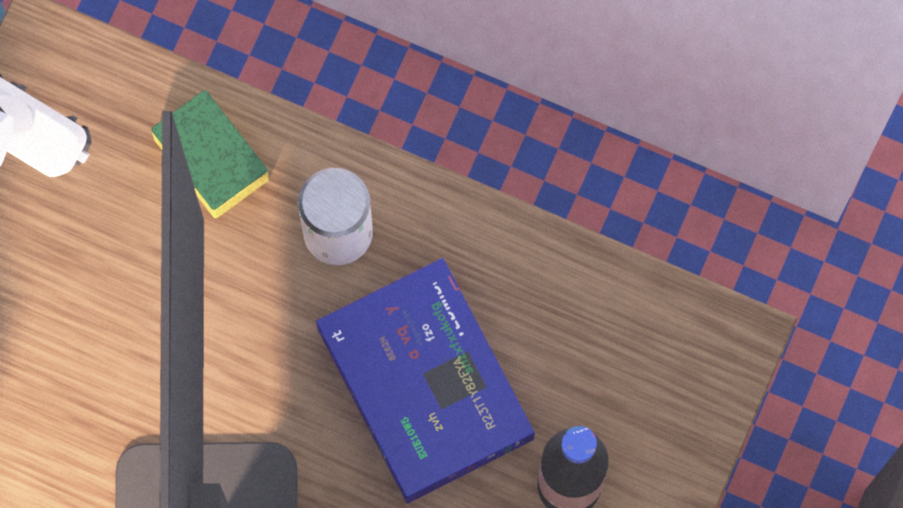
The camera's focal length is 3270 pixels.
the can at (336,216) z distance from camera:
9.8 feet
the box at (425,380) depth value:
10.0 feet
the spot at pixel (873,371) to the bottle at (572,469) depth separation:
3.0 feet
